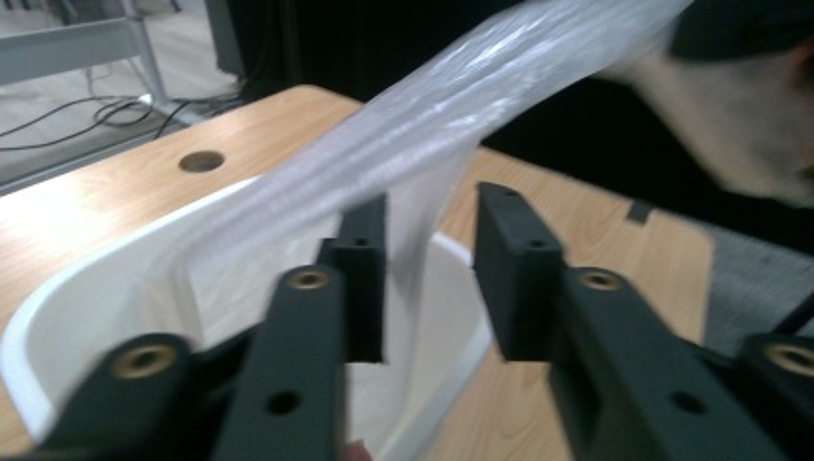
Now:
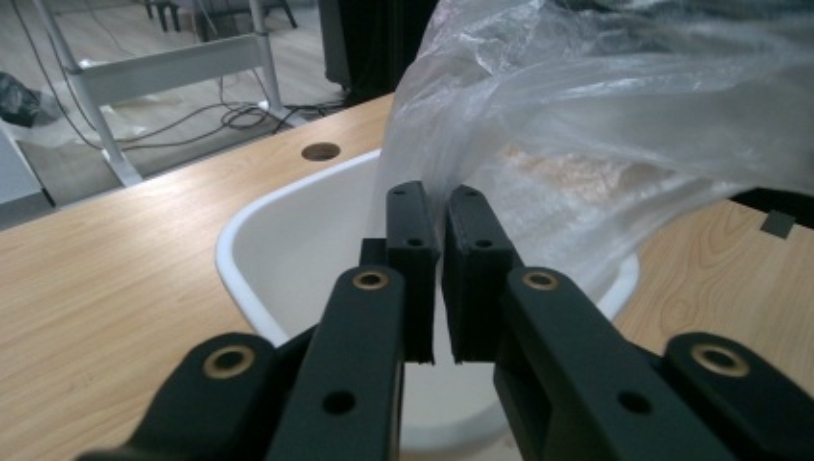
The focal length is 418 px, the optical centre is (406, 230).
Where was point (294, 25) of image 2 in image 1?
[177, 9]
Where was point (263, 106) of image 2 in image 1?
[146, 100]
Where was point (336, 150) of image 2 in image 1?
[221, 159]
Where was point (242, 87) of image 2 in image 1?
[117, 78]
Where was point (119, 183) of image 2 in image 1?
out of view
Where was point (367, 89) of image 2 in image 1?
[264, 80]
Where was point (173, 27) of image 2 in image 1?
[21, 5]
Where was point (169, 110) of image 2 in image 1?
[24, 105]
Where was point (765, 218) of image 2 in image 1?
[629, 207]
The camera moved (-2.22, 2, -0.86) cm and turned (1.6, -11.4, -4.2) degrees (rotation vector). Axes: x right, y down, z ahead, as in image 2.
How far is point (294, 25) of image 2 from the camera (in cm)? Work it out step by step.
Same point in image 1: (177, 9)
Lens distortion: small
Corrected for the turn = (177, 9) rotated by (-1.6, 11.4, 4.2) degrees = (292, 28)
Parallax in y = 28 − 25 = 3 px, too small to triangulate
Estimated depth ≈ 328.0 cm
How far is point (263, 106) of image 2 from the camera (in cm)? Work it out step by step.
Same point in image 1: (146, 100)
Lens distortion: small
Corrected for the turn = (146, 100) rotated by (-1.6, 11.4, 4.2) degrees = (260, 110)
Parallax in y = 110 − 106 = 4 px, too small to triangulate
Estimated depth ≈ 209.4 cm
